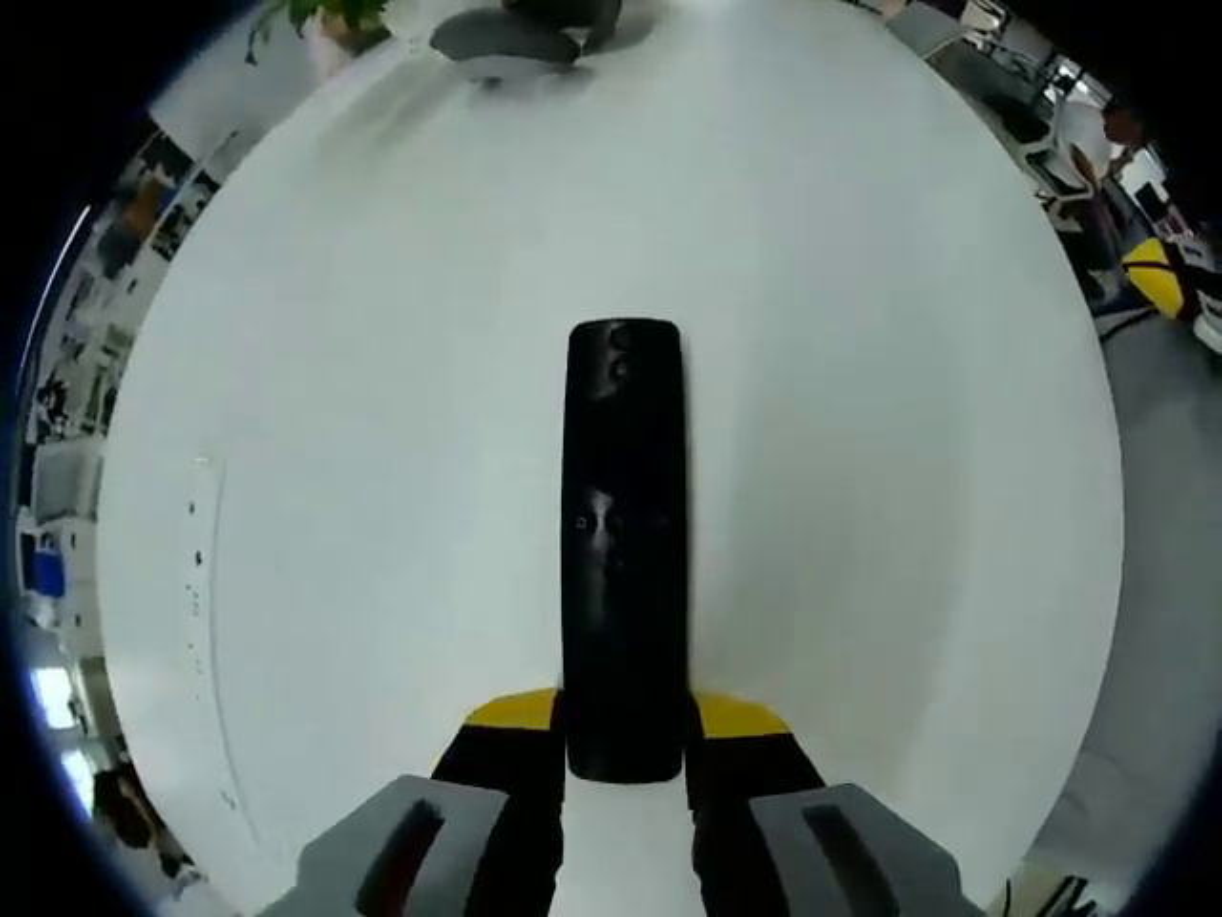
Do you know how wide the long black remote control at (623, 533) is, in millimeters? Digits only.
36
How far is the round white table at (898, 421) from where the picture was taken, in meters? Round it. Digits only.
0.13
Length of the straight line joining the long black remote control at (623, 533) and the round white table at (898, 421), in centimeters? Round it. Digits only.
11
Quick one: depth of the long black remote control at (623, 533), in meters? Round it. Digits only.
0.11
